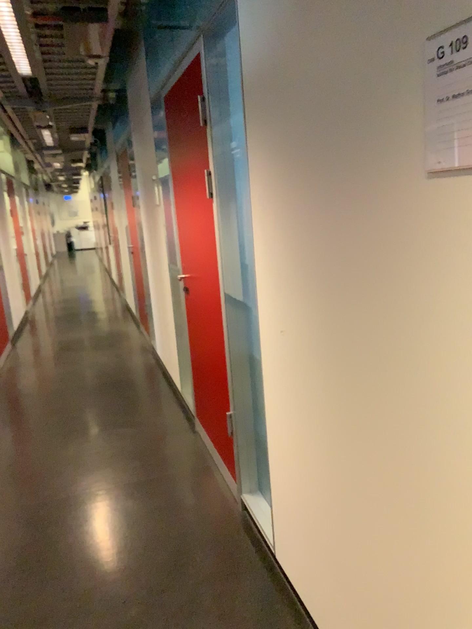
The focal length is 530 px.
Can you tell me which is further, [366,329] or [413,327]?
[366,329]

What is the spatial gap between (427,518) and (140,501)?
1.97 metres

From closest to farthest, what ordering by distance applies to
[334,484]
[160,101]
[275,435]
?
1. [334,484]
2. [275,435]
3. [160,101]

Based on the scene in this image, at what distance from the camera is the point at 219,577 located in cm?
211

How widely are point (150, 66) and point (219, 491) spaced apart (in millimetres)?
2795

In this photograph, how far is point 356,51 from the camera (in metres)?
1.07

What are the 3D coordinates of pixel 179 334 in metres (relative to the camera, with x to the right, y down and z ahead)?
(-0.42, 0.20, 3.95)

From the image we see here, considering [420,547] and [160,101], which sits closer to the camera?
[420,547]

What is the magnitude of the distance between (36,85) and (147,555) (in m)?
2.65

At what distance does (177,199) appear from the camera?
3.32m

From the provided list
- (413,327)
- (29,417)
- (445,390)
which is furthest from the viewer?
(29,417)

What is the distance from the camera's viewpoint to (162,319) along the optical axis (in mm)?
4371

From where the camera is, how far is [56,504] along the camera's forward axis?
273cm

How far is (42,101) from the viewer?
3607mm

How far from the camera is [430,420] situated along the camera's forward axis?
38.7 inches

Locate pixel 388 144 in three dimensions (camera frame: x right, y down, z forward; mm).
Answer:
(294, -312, 1009)

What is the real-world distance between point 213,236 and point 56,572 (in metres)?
1.64

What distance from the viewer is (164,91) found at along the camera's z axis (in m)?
3.13

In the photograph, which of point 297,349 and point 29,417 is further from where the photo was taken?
point 29,417

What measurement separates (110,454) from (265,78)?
2.46 m

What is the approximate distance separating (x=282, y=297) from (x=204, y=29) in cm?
126

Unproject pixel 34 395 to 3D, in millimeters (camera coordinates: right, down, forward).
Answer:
(-1682, 739, 4414)

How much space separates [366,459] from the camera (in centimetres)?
127
